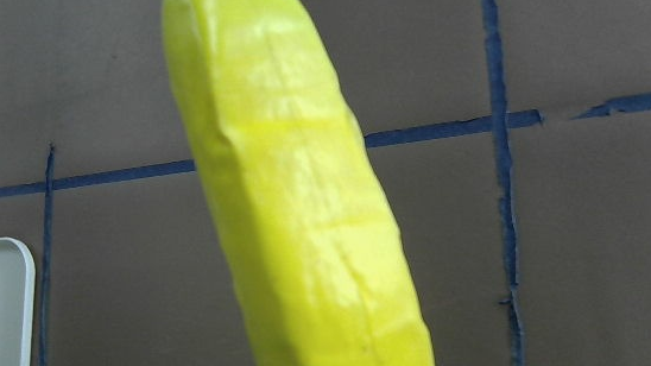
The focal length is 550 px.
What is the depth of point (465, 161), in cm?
35.4
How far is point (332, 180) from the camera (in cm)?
12.3
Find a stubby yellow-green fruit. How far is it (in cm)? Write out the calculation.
Pixel: (308, 232)
Endpoints: (219, 240), (383, 193)
Apparent span = √((383 − 219)² + (240 − 193)²) = 171 px
True span ≈ 3.9 cm
Depth = focal length × true span ÷ apparent span = 550 × 3.9 ÷ 171 = 12.5 cm
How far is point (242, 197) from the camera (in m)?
0.118
